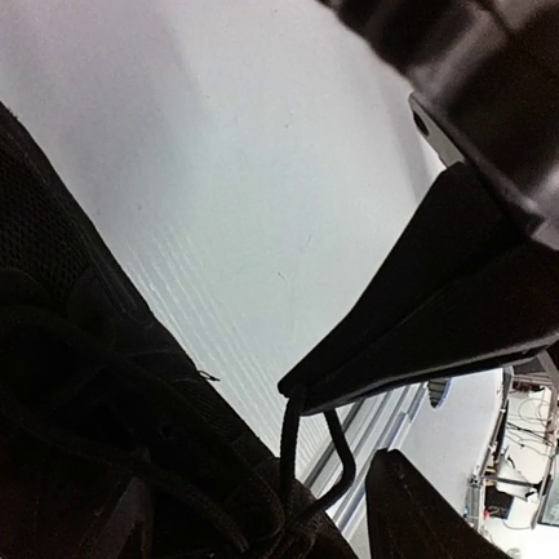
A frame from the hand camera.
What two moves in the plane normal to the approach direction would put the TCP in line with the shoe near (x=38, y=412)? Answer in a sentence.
Shift 49 mm left and 21 mm up.
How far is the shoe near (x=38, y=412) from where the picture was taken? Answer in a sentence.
I'd estimate 80 mm.
